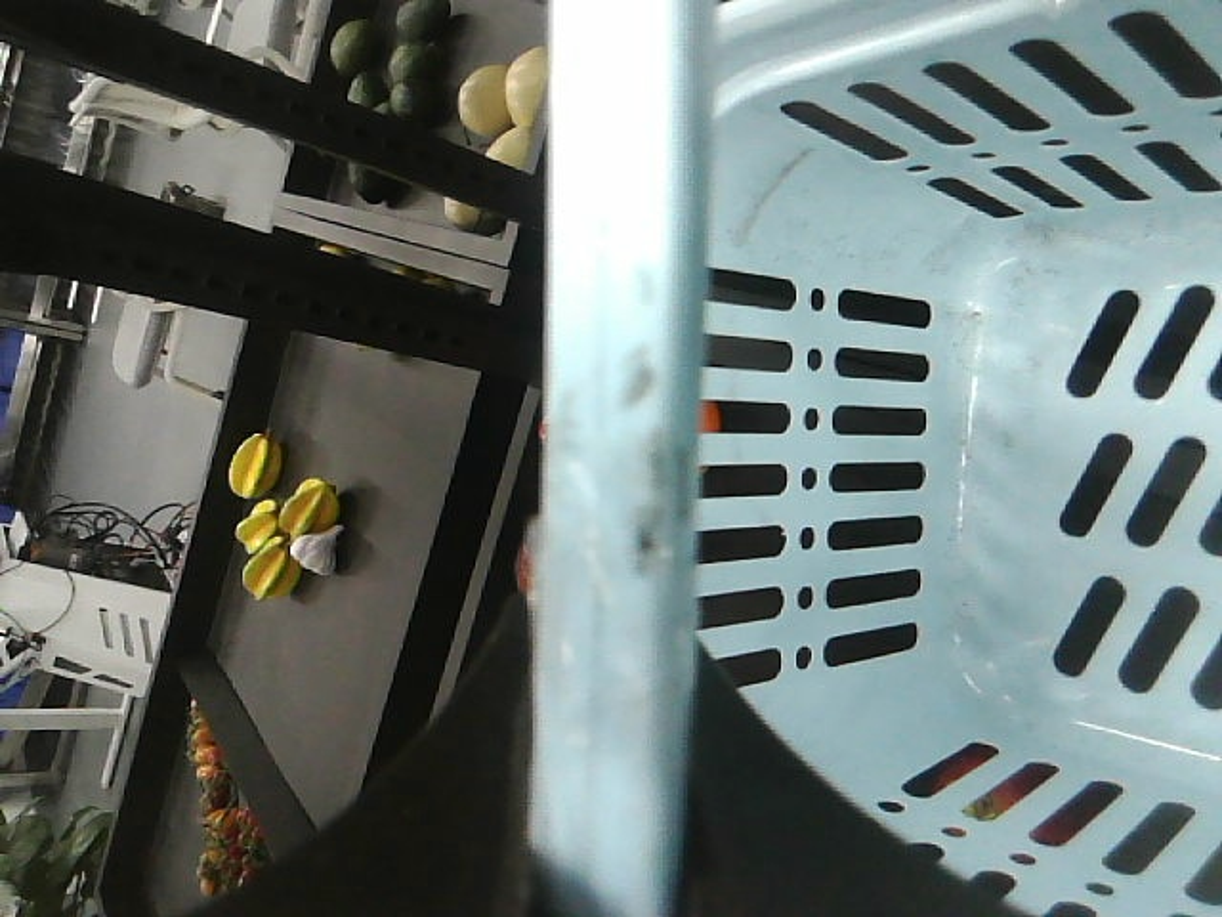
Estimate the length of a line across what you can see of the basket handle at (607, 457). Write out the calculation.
Actual size ≈ 1.3 cm
Endpoints: (543, 455), (697, 460)
Size in pixels = √((697 - 543)² + (460 - 455)²) = 154 px
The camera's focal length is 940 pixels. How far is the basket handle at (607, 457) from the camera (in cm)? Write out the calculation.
Depth = focal length × actual size / size in pixels = 940 × 1.3 / 154 = 7.9 cm
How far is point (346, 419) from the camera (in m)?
1.273
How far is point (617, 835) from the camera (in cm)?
7.6
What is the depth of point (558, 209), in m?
0.079
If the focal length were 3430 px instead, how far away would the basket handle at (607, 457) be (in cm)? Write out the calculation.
Depth = focal length × actual size / size in pixels = 3430 × 1.3 / 154 = 29.0 cm
